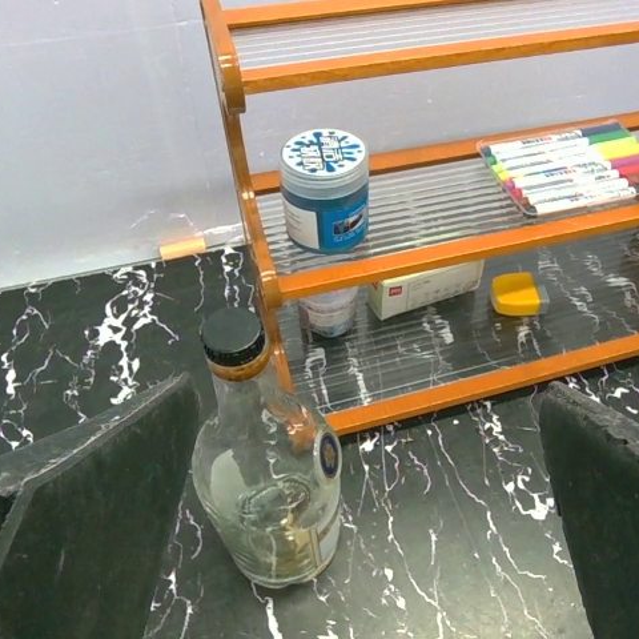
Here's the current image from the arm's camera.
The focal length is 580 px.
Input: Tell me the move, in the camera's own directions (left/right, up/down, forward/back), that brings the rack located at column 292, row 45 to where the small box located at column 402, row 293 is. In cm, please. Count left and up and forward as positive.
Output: -8.0, -15.0, 17.9
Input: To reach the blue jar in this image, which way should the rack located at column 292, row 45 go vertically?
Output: down
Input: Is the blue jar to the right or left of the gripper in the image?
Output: left
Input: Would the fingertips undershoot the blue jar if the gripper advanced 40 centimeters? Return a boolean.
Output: False
